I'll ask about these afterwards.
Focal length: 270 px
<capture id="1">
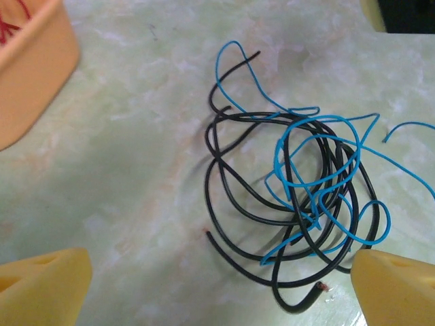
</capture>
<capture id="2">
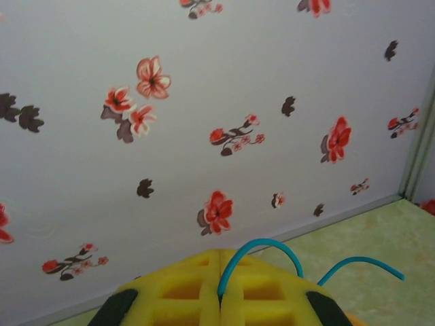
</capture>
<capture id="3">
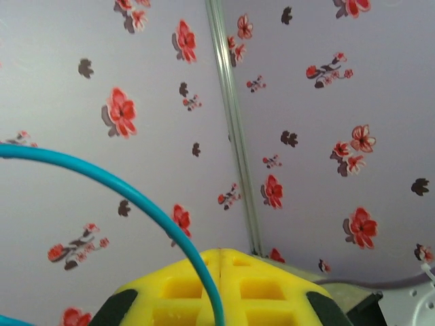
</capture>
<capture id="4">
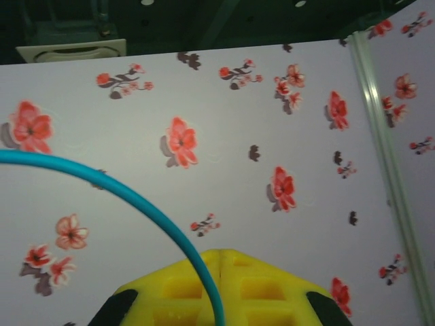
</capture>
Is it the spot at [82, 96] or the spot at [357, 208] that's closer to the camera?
the spot at [82, 96]
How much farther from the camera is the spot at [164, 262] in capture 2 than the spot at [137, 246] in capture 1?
42.8 cm
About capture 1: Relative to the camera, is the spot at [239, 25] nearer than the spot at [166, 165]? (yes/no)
no
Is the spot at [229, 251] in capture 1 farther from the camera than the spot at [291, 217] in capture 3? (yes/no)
no
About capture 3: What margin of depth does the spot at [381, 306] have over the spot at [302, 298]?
20.8 cm
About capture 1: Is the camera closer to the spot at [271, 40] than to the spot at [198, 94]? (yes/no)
no
